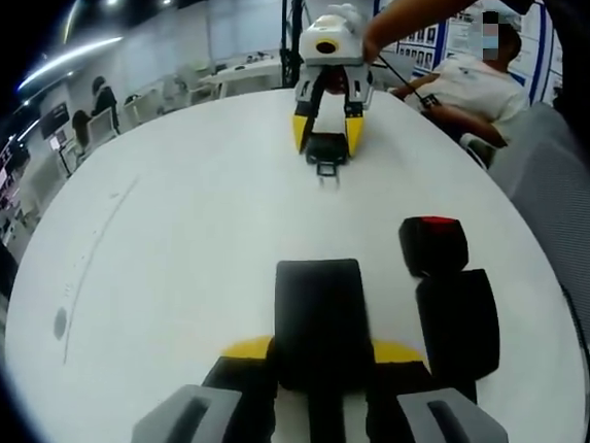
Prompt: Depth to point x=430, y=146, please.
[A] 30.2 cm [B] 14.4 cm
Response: A

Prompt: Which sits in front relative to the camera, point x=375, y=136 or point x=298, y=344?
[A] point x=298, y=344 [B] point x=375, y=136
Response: A

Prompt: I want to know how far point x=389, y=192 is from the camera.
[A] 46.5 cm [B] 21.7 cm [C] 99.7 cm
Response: B

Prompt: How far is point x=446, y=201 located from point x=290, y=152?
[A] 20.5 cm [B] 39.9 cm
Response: A

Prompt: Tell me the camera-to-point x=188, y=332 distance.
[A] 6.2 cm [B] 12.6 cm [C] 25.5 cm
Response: B

